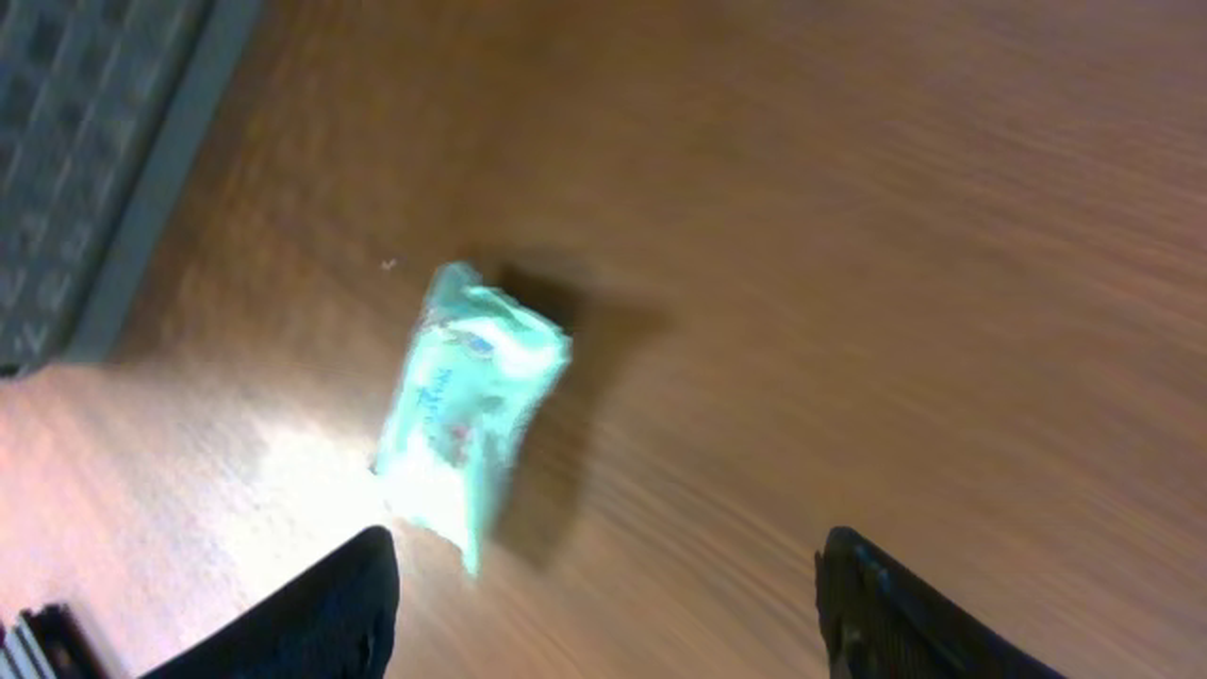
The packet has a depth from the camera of 0.26 metres.
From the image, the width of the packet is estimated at 0.06 metres.
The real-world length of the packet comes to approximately 0.11 metres.
